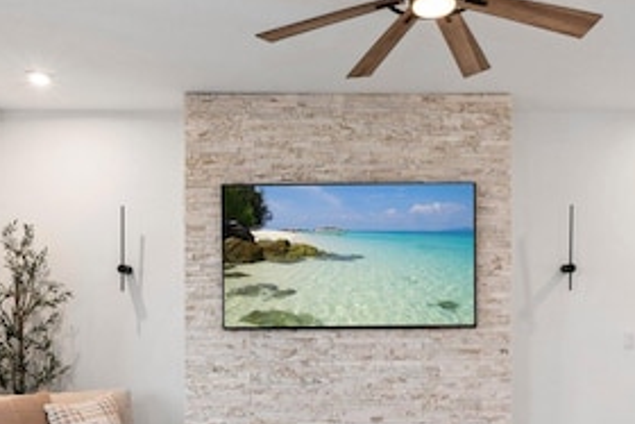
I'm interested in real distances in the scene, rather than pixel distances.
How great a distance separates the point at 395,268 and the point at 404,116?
995mm

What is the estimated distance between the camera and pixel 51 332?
462 cm

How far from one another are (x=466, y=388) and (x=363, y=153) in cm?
168

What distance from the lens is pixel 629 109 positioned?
15.5 ft

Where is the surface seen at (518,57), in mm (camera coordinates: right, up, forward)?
(1132, 840, 3867)

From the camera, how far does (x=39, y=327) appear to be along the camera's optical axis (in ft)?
15.0

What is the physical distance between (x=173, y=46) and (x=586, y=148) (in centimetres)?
285

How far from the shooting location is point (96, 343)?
4626 mm

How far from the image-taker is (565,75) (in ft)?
13.5

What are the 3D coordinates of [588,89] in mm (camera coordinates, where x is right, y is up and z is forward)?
(1732, 757, 4337)

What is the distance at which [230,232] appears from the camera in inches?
173

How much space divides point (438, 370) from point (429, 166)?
134 centimetres

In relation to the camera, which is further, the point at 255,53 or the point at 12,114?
the point at 12,114

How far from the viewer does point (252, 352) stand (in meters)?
4.29

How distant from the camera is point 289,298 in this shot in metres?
4.33

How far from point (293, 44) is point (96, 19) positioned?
0.97m

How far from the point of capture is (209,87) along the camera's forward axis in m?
4.41

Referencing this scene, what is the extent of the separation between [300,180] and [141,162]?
1.19 meters

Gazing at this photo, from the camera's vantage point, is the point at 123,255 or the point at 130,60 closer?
the point at 130,60

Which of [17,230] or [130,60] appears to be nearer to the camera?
[130,60]

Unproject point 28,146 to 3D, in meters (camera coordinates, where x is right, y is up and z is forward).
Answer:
(-2.00, 0.42, 4.88)
